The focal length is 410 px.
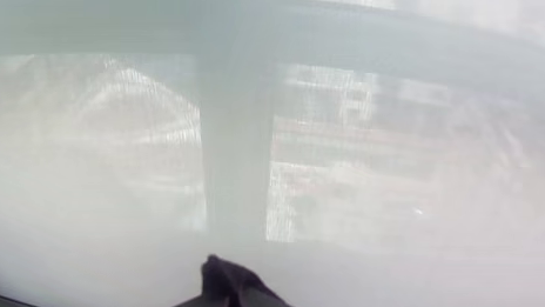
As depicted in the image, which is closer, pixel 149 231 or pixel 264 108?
pixel 264 108

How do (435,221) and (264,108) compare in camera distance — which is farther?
(435,221)

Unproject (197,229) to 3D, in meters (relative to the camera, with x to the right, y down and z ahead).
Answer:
(-0.099, 0.102, 0.528)

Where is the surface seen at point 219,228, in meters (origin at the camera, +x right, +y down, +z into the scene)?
(-0.070, 0.099, 0.523)

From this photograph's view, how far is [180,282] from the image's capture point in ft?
1.95

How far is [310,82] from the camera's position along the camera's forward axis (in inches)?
15.58

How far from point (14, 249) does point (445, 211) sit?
70.7 cm

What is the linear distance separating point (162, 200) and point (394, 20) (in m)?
0.35

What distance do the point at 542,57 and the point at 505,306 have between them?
42.9 centimetres

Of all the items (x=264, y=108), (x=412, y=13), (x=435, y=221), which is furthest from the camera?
(x=435, y=221)

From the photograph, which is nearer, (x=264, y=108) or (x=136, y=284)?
(x=264, y=108)

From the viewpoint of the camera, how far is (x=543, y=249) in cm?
49.9

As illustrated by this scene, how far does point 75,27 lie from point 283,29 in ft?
0.68

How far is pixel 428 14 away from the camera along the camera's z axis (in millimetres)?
338

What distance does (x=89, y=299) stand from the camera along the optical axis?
2.192ft

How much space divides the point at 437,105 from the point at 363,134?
8.7cm

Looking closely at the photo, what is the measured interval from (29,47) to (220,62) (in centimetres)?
21.4

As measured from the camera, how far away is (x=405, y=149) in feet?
1.44

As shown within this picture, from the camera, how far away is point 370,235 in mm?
511

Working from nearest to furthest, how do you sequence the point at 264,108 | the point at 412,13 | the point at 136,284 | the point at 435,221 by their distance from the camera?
the point at 412,13
the point at 264,108
the point at 435,221
the point at 136,284

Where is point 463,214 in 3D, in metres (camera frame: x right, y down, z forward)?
(0.249, 0.073, 0.481)

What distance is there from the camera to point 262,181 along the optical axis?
0.48m

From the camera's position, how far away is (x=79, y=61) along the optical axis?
387mm
